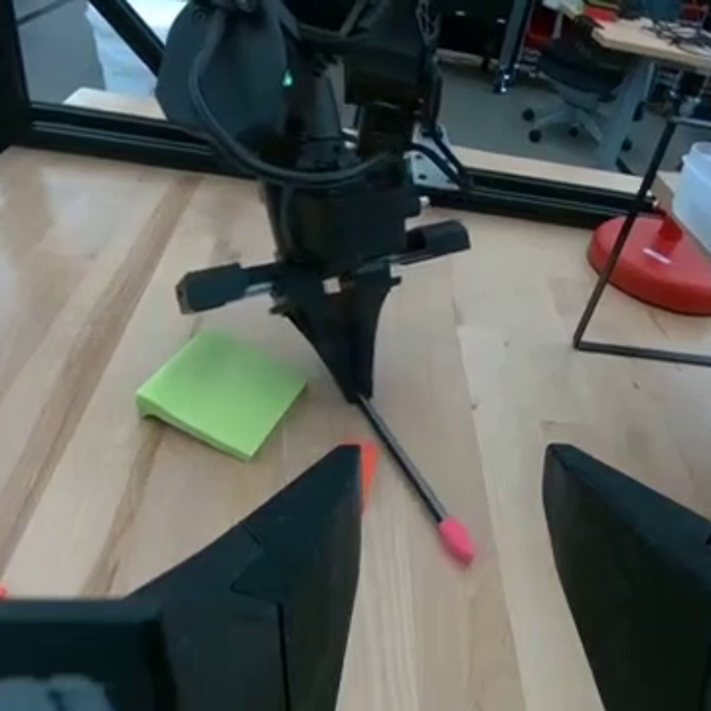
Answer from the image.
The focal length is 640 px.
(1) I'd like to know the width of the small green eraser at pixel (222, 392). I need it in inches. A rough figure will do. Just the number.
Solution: 3
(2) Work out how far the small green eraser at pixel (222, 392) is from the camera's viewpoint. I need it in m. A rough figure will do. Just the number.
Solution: 0.38
